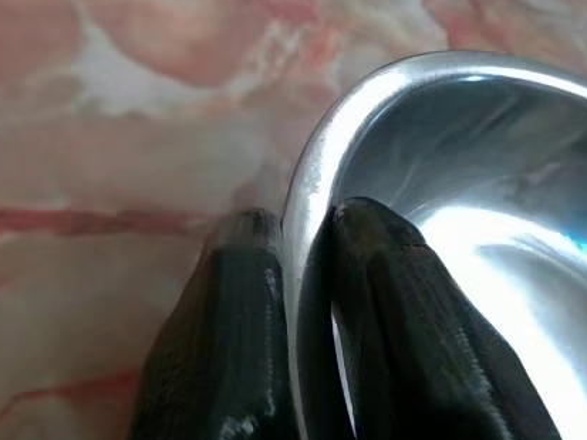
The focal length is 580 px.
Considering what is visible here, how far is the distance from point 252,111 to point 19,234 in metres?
0.09

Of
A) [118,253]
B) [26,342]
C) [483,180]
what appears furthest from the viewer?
[483,180]

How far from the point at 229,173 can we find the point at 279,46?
0.07 metres

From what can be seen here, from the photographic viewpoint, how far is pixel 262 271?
74mm

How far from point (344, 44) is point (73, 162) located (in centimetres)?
12.8

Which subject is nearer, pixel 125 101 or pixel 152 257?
pixel 152 257

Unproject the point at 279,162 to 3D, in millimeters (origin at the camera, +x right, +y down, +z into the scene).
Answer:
(-5, -18, 178)

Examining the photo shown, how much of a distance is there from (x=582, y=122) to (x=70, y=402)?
141mm

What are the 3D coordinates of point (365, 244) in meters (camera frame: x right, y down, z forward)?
(0.010, 0.003, 0.083)

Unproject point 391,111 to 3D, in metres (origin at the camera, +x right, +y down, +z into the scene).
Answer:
(0.021, -0.023, 0.124)

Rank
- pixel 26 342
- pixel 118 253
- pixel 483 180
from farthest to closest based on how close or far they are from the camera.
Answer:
pixel 483 180
pixel 118 253
pixel 26 342

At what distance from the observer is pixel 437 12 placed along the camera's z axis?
28.2cm

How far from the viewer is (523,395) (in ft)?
0.21

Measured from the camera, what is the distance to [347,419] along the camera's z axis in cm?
7.8

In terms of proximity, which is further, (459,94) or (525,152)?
(525,152)

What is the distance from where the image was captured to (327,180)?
0.10 meters

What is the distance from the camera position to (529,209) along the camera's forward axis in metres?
0.17

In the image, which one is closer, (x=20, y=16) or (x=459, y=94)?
(x=459, y=94)

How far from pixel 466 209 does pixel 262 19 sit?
0.369 feet

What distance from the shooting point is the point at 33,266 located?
0.13 metres

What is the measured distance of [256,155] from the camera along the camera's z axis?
0.18 metres

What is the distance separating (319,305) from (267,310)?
0.071ft

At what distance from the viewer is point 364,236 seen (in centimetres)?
8.6
